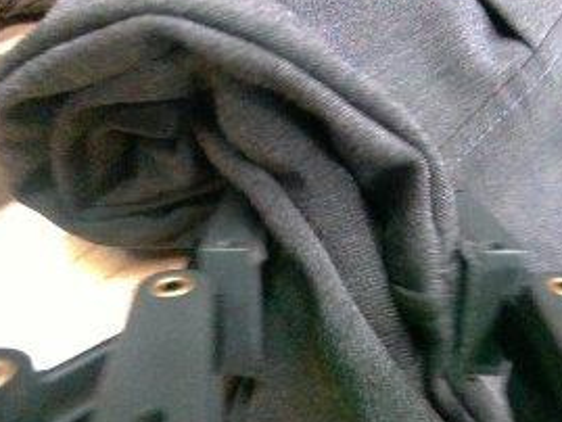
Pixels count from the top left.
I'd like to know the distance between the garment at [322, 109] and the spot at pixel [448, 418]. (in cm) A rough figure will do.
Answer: About 6 cm
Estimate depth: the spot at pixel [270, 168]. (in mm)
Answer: About 78 mm
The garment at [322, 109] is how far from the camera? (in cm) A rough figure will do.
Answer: About 7 cm
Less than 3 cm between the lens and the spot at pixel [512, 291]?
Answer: No
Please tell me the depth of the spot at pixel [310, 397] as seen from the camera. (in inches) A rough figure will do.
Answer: About 3 in
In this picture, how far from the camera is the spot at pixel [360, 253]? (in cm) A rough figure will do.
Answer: About 8 cm
